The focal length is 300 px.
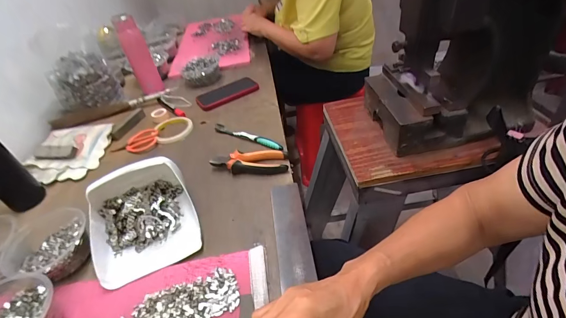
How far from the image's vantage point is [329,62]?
1.086 meters

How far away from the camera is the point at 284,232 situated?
456mm

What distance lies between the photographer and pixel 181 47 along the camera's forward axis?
50.52 inches

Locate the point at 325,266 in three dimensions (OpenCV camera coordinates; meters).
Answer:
(0.078, 0.196, 0.551)

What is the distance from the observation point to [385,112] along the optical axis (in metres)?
0.625

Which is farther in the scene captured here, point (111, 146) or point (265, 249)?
point (111, 146)

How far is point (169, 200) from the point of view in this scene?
0.516 metres

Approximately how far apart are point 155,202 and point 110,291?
0.139 metres

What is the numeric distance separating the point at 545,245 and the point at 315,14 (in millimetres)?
870

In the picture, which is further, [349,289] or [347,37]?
[347,37]

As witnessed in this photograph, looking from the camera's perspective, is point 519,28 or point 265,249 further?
point 519,28

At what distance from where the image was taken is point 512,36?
51.8cm

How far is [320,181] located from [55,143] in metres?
0.690

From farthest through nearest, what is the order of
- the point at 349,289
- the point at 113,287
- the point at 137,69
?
the point at 137,69
the point at 113,287
the point at 349,289

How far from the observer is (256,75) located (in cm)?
91.2

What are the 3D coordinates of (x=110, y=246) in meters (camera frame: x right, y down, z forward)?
(-0.267, 0.136, 0.468)

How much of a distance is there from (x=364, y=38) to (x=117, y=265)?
104.9cm

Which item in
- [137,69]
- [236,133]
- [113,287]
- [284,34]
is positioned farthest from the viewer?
[284,34]

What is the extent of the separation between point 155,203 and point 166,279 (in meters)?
0.128

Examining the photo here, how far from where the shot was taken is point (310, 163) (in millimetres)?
1472

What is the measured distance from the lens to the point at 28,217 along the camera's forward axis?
1.854 ft

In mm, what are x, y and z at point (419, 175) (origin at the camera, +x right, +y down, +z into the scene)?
(260, 31, 577)

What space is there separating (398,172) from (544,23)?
34.7 centimetres
